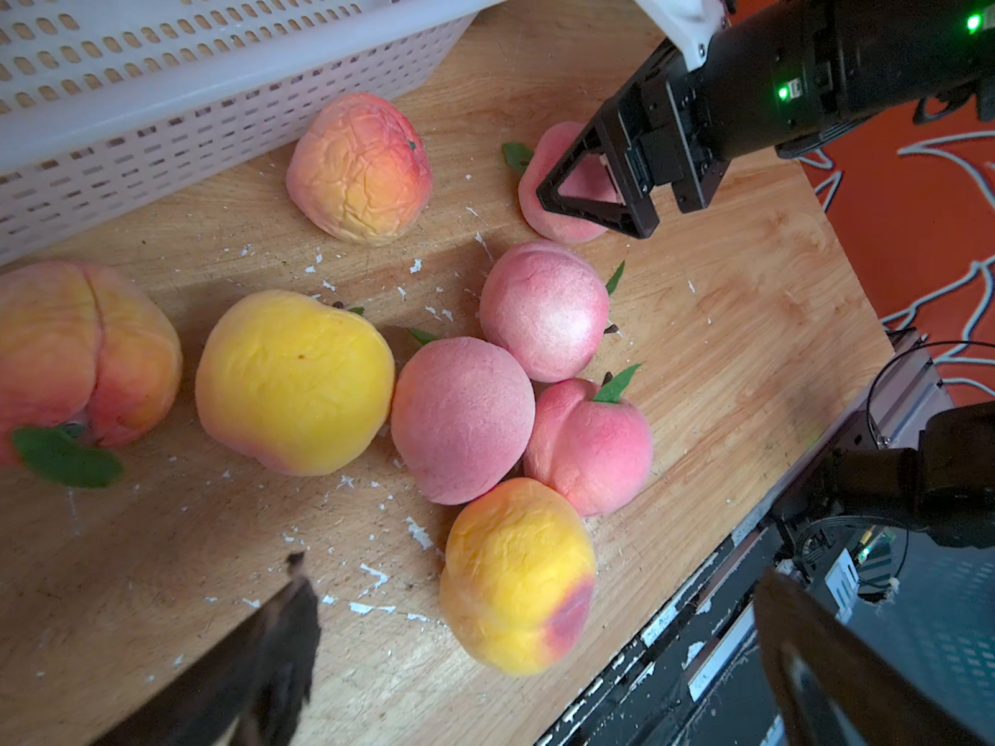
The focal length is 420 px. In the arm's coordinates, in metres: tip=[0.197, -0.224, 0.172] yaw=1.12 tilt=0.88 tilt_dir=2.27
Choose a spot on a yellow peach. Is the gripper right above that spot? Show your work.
Yellow peach: at (297, 363)
Spot straight below the gripper: (395, 543)
Error right in the picture: about -0.057 m
Error up in the picture: about 0.068 m
Picture right, in the arm's axes = (cos(yaw), sin(yaw)) = (cos(1.12), sin(1.12)) = (0.436, 0.900)
Picture up, in the arm's axes = (-sin(yaw), cos(yaw)) = (-0.900, 0.436)
Move = error right * picture right + error up * picture up = -0.057 * (0.436, 0.900) + 0.068 * (-0.900, 0.436) = (-0.086, -0.022) m
Goal = tip + move = (0.197, -0.224) + (-0.086, -0.022) = (0.111, -0.246) m
Distance to move = sqrt((-0.086)^2 + (-0.022)^2) = 0.089 m
Lined up (within 0.02 m)? 0.089 >= 0.02, so no
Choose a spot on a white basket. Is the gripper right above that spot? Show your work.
White basket: at (111, 99)
Spot straight below the gripper: (395, 543)
Error right in the picture: about -0.117 m
Error up in the picture: about 0.129 m
Picture right, in the arm's axes = (cos(yaw), sin(yaw)) = (cos(1.12), sin(1.12)) = (0.436, 0.900)
Picture up, in the arm's axes = (-sin(yaw), cos(yaw)) = (-0.900, 0.436)
Move = error right * picture right + error up * picture up = -0.117 * (0.436, 0.900) + 0.129 * (-0.900, 0.436) = (-0.167, -0.049) m
Goal = tip + move = (0.197, -0.224) + (-0.167, -0.049) = (0.030, -0.273) m
Distance to move = sqrt((-0.167)^2 + (-0.049)^2) = 0.174 m
Lined up (within 0.02 m)? 0.174 >= 0.02, so no
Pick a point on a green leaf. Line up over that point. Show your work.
Green leaf: at (64, 462)
Spot straight below the gripper: (395, 543)
Error right in the picture: about -0.129 m
Error up in the picture: about 0.033 m
Picture right, in the arm's axes = (cos(yaw), sin(yaw)) = (cos(1.12), sin(1.12)) = (0.436, 0.900)
Picture up, in the arm's axes = (-sin(yaw), cos(yaw)) = (-0.900, 0.436)
Move = error right * picture right + error up * picture up = -0.129 * (0.436, 0.900) + 0.033 * (-0.900, 0.436) = (-0.086, -0.102) m
Goal = tip + move = (0.197, -0.224) + (-0.086, -0.102) = (0.111, -0.326) m
Distance to move = sqrt((-0.086)^2 + (-0.102)^2) = 0.133 m
Already lined up (within 0.02 m)? 0.133 >= 0.02, so no
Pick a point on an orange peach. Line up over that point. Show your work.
Orange peach: at (359, 172)
Spot straight below the gripper: (395, 543)
Error right in the picture: about -0.044 m
Error up in the picture: about 0.163 m
Picture right, in the arm's axes = (cos(yaw), sin(yaw)) = (cos(1.12), sin(1.12)) = (0.436, 0.900)
Picture up, in the arm's axes = (-sin(yaw), cos(yaw)) = (-0.900, 0.436)
Move = error right * picture right + error up * picture up = -0.044 * (0.436, 0.900) + 0.163 * (-0.900, 0.436) = (-0.166, 0.031) m
Goal = tip + move = (0.197, -0.224) + (-0.166, 0.031) = (0.031, -0.193) m
Distance to move = sqrt((-0.166)^2 + 0.031^2) = 0.169 m
Already lined up (within 0.02 m)? 0.169 >= 0.02, so no
